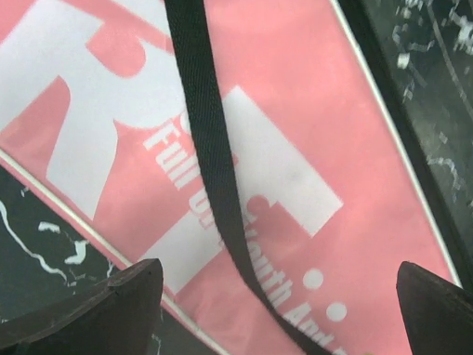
If the pink bag at (44, 70) were picked up and set down at the black strap at (186, 14), it would have traveled across the image to the right.
Along the image's vertical axis, the black strap at (186, 14) is displaced from the pink bag at (44, 70) in this direction: up.
